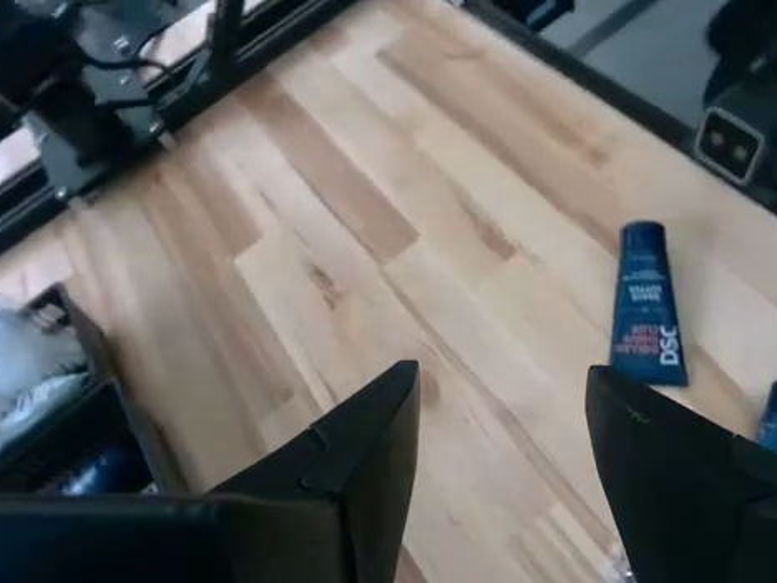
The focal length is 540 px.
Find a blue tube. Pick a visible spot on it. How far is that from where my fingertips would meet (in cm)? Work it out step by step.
Where the fingertips would meet: pixel (506, 397), depth ≈ 11.0 cm
Blue tube: pixel (646, 356), depth ≈ 32.4 cm
Ahead = object depth − fingertip depth = 32.4 − 11.0 = 21.4 cm
Right of the fingertips ≈ 10.4 cm
Down from the fingertips ≈ 1.3 cm
Total distance = √(ahead² + right² + down²) = √(21.4² + 10.4² + 1.3²) = 23.8 cm
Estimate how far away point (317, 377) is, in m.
0.382
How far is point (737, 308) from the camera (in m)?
0.332
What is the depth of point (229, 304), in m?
0.432
